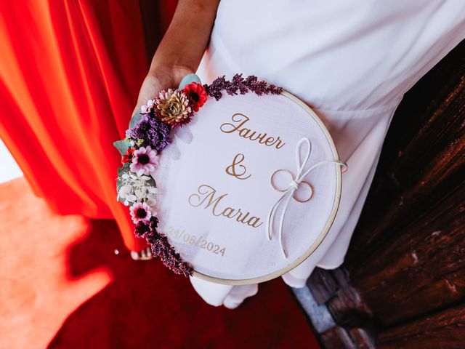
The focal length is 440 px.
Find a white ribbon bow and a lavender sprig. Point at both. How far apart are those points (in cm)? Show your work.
White ribbon bow: at (293, 190), depth ≈ 38.8 cm
Lavender sprig: at (240, 86), depth ≈ 41.4 cm
Difference across the image ≈ 10.7 cm
Depth difference = 41.4 − 38.8 = 2.6 cm
Total distance = √(difference across the image² + depth difference²) = √(10.7² + 2.6²) = 11.0 cm
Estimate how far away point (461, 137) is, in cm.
47.8
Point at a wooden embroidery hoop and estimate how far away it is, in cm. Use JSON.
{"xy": [320, 235], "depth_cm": 38.6}
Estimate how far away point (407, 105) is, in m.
0.539
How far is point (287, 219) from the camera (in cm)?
39.2
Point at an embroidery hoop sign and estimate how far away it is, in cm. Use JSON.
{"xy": [245, 187], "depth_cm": 39.4}
